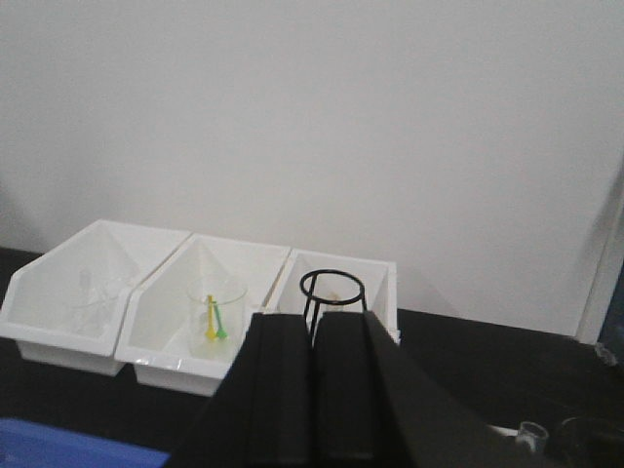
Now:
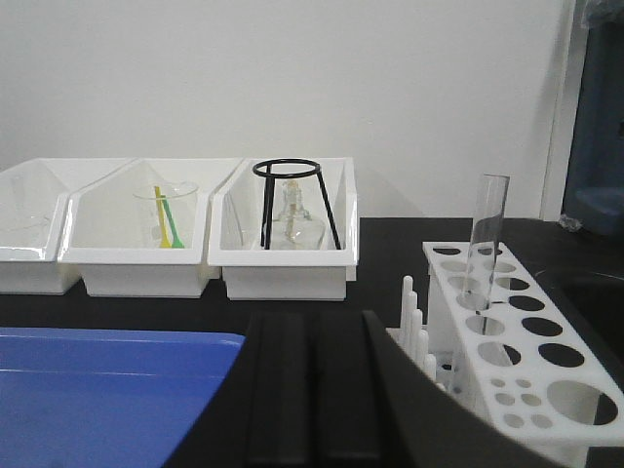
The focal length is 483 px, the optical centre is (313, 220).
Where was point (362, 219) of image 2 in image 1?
[400, 311]
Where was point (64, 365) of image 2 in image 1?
out of view
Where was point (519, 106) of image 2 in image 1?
[570, 233]
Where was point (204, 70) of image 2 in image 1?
[265, 157]
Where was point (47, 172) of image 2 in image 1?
[110, 235]
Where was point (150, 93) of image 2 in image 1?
[212, 170]
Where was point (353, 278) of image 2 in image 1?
hidden
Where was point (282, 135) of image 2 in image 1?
[331, 224]
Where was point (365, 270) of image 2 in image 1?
hidden
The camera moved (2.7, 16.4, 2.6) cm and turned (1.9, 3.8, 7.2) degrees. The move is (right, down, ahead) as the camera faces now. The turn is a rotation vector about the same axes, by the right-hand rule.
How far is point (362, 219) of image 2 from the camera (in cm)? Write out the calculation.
In image 1: (400, 311)
Lens distortion: small
Without the rotation = (400, 311) rotated by (-1.9, -3.8, -7.2) degrees = (379, 317)
Parallax in y = 317 - 219 = 98 px
Pixels from centre = 317 - 220 = 97 px
Depth = (focal length · move down - pixels from centre · move ahead) / parallax = (483 · 16.4 - 97 · 2.6) / 98 = (7921.2 - 252.2) / 98 = 7669 / 98 = 78.3 cm
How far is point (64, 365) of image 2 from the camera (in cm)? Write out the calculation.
In image 1: out of view, so can't triangulate
Estimated depth ≈ 42.3 cm
